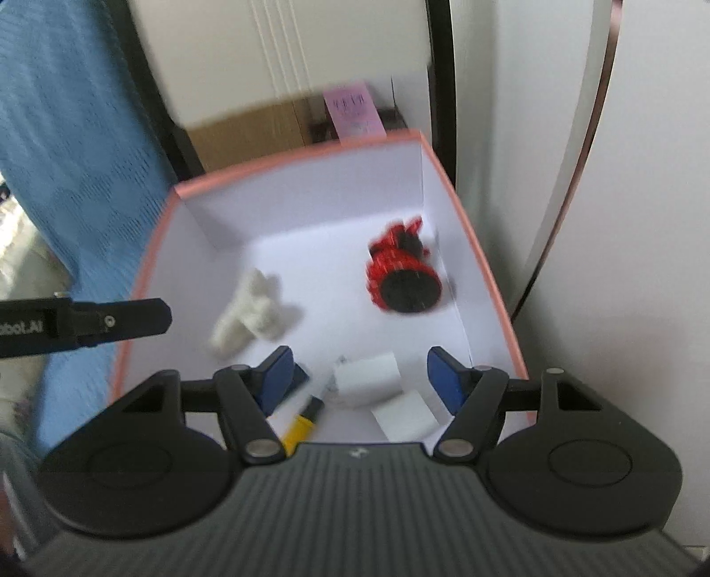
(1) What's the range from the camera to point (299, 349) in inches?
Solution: 11.7
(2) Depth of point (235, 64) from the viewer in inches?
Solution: 10.2
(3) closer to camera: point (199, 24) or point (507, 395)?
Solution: point (507, 395)
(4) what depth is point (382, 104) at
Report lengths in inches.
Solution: 37.8
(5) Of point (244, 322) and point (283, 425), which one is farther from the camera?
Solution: point (244, 322)
